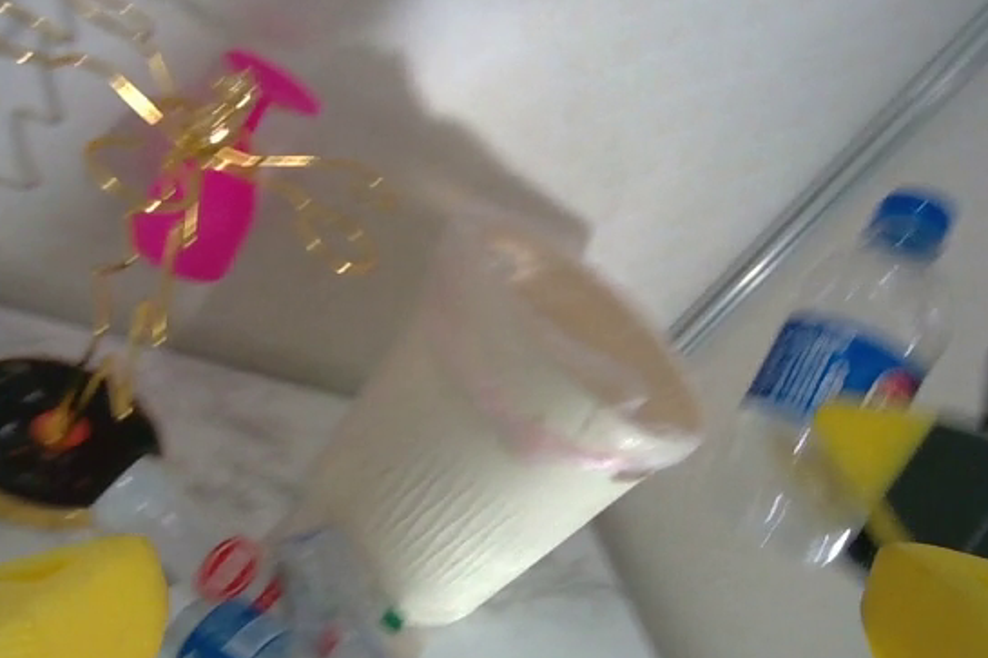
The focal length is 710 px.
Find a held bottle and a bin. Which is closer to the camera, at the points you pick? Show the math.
Held bottle: pixel (836, 379), depth ≈ 27.4 cm
Bin: pixel (475, 450), depth ≈ 53.2 cm
Compare the depths: 27.4 < 53.2
Closer: held bottle
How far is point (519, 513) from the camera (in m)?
0.558
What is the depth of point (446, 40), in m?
0.605
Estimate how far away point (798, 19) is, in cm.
71.0
